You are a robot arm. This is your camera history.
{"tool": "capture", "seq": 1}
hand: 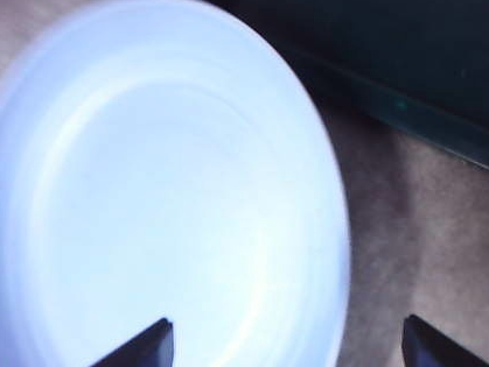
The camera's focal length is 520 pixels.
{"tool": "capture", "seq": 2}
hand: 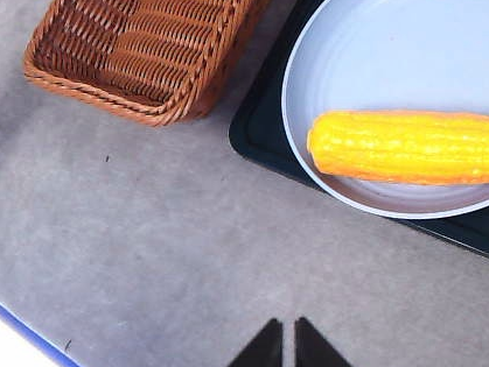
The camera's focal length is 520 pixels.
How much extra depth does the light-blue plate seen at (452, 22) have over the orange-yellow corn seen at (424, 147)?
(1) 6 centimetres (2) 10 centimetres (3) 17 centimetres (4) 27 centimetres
1
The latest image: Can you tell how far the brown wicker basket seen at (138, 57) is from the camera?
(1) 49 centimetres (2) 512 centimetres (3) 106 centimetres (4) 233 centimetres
1
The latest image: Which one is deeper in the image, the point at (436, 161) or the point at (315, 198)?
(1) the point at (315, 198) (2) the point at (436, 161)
1
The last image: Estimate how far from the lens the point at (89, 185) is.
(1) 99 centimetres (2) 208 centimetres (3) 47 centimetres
3
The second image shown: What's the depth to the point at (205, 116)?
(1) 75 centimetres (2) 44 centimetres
2
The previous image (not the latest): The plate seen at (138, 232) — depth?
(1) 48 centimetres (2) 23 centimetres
2
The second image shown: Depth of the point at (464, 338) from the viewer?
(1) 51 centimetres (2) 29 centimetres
2
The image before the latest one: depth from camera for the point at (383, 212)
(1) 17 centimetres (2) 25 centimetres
1
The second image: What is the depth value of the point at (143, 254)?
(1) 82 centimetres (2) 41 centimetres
2
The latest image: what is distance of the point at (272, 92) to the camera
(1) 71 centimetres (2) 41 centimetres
2
